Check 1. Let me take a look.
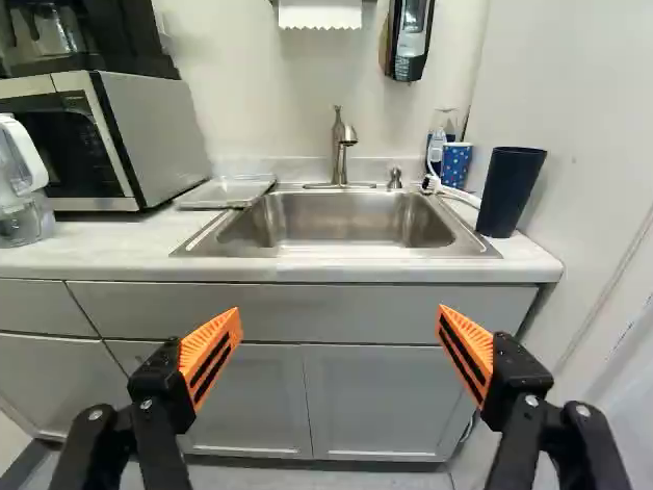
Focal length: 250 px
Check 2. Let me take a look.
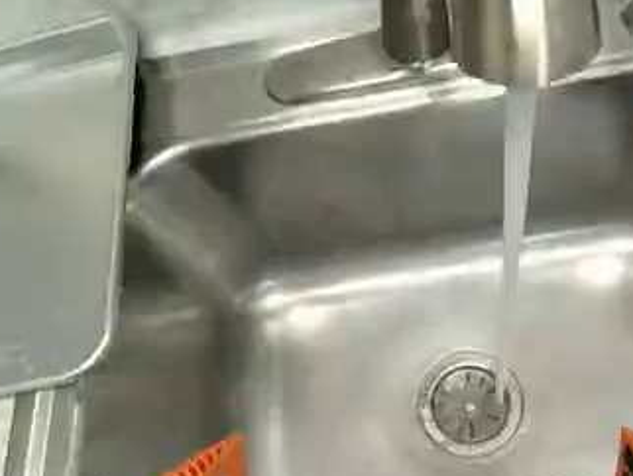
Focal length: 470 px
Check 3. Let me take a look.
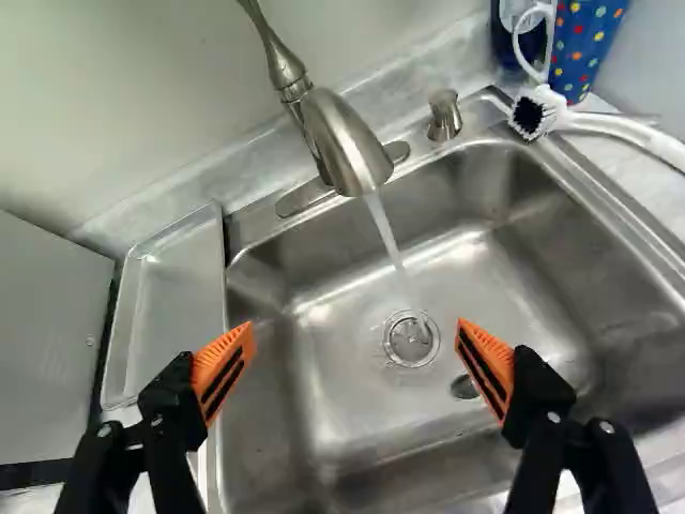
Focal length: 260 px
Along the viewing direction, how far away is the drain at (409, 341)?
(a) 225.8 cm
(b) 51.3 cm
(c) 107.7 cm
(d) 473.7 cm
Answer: b
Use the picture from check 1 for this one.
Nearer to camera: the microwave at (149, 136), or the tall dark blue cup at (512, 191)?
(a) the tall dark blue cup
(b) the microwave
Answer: a
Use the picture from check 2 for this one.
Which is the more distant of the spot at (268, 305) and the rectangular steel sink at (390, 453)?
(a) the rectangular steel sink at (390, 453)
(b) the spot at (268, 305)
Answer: b
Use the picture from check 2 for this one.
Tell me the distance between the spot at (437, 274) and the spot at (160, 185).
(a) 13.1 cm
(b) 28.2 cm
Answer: b
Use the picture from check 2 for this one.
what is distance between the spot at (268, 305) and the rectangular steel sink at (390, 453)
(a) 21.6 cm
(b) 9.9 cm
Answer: a
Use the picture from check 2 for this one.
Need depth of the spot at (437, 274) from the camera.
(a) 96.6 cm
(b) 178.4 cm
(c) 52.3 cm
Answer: c
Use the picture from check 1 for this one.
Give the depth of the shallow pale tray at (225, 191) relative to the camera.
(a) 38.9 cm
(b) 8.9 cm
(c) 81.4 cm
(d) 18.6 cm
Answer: c
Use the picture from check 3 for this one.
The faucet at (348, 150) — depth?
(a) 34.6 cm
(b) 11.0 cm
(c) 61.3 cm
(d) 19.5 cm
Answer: d
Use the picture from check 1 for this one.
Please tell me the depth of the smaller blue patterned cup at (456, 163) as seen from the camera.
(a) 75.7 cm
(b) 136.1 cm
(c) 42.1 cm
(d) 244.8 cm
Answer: a
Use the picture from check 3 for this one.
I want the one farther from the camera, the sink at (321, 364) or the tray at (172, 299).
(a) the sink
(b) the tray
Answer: a
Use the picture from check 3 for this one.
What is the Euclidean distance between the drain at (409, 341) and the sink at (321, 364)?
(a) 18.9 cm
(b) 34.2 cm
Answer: a
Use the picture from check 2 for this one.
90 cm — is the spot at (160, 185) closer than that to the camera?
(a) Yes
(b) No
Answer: a
